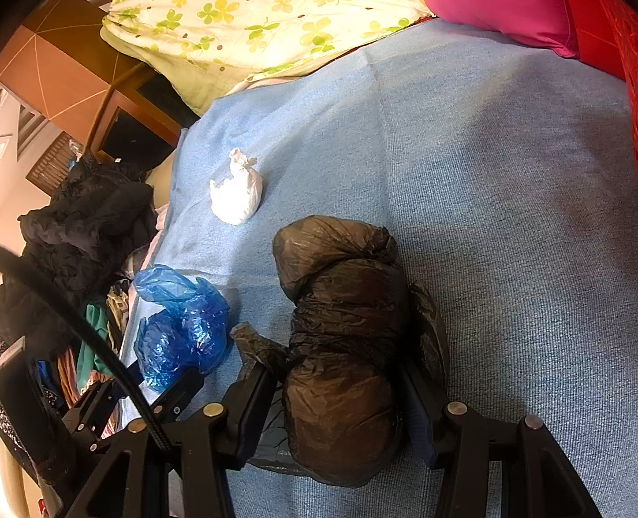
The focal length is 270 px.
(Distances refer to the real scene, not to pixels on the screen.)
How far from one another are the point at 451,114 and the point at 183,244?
15.52 inches

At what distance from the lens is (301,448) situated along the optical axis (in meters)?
0.077

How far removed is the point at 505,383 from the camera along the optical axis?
0.079 m

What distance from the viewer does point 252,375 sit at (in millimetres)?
93

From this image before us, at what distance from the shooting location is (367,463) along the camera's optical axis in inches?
2.81

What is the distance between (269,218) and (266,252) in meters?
0.041

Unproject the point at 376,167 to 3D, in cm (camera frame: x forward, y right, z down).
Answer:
(18.6, 4.1, -6.7)

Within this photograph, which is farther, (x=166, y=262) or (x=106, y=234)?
(x=106, y=234)

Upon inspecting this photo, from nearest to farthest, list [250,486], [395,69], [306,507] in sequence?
1. [306,507]
2. [250,486]
3. [395,69]

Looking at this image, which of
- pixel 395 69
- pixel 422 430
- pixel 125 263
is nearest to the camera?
pixel 422 430

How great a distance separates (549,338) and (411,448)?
74 millimetres

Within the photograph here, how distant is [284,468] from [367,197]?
0.164m

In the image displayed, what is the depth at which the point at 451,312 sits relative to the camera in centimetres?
10.8

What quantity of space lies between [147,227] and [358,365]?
29.15 inches

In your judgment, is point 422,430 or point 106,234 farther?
point 106,234

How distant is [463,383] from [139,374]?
0.248 meters

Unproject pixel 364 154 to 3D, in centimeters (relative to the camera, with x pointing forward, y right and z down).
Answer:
(20.4, 3.5, -8.4)

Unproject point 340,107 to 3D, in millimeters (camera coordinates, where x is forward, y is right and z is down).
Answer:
(280, 23, -178)

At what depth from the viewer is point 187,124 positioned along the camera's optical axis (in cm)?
86.4

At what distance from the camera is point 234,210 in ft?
0.869

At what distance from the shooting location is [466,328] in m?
0.101

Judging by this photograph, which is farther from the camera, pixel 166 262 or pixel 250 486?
pixel 166 262

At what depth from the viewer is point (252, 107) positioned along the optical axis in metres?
0.488
